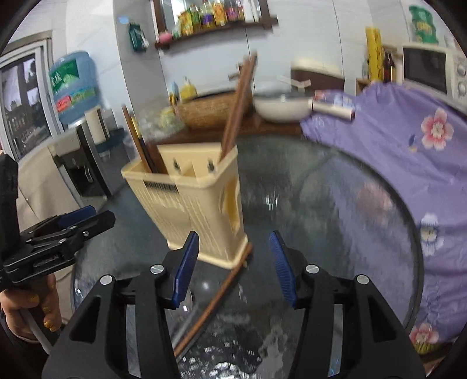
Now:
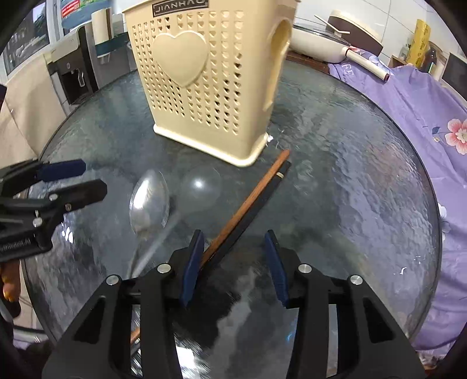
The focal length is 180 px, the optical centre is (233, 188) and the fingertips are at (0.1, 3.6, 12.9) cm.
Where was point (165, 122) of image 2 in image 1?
[174, 241]
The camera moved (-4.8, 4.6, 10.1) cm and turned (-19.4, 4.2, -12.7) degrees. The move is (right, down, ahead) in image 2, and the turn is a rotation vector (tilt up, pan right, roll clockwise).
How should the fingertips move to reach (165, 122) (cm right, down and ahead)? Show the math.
Match in image 1: (174, 241)
Lens distortion: too large to triangulate
Depth by eye ≈ 18.0 cm
Right of the camera ≈ -7.5 cm
Down from the camera ≈ -7.4 cm
Offset = (right, down, depth) - fingertips = (-7.5, -7.4, 18.0) - (0.1, 3.6, 12.9) = (-7.6, -11.0, 5.1) cm
Between the fingers? no
